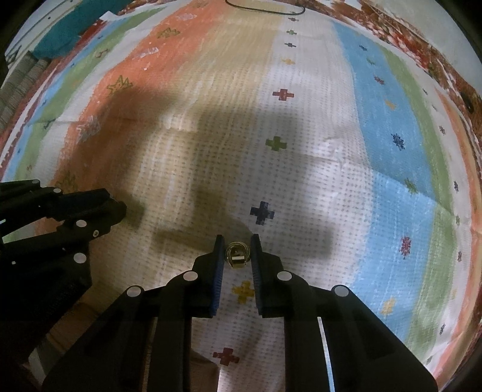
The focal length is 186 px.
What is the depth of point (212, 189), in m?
0.129
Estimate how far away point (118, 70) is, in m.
0.164
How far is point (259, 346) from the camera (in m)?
0.100
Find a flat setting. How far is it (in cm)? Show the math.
Pixel: (237, 256)
Edge pixels: (237, 241), (237, 267)
Apparent size = 267 − 241 = 26 px
Real size ≈ 1.7 cm
Distance from the camera = focal length × real size ÷ apparent size = 186 × 1.7 ÷ 26 = 12.2 cm
